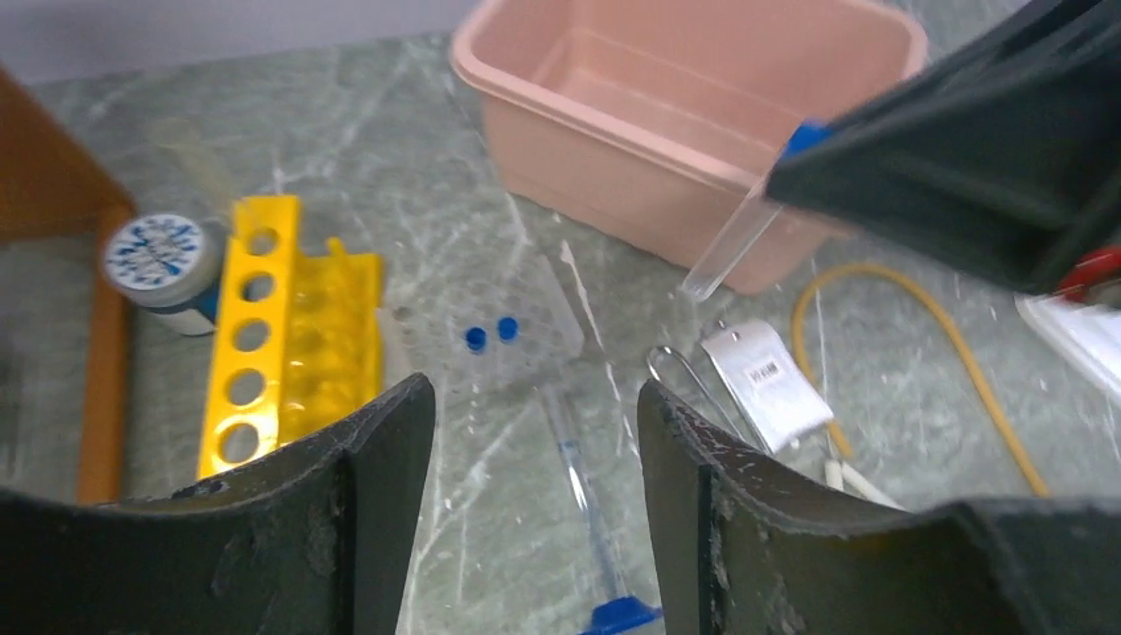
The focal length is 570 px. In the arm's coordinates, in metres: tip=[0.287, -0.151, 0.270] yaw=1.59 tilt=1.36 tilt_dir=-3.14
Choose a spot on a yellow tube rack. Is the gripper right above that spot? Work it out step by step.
Yellow tube rack: at (262, 400)
Going straight down, the gripper lands at: (517, 522)
Error right in the picture: about -0.144 m
Error up in the picture: about 0.049 m
Picture right, in the arm's axes = (cos(yaw), sin(yaw)) = (cos(1.59), sin(1.59)) = (-0.019, 1.000)
Picture up, in the arm's axes = (-sin(yaw), cos(yaw)) = (-1.000, -0.019)
Move = error right * picture right + error up * picture up = -0.144 * (-0.019, 1.000) + 0.049 * (-1.000, -0.019) = (-0.046, -0.145) m
Target = tip + move = (0.287, -0.151) + (-0.046, -0.145) = (0.241, -0.296) m
Distance to move = sqrt((-0.046)^2 + (-0.145)^2) = 0.152 m
Lined up (within 0.02 m)? 0.152 >= 0.02, so no
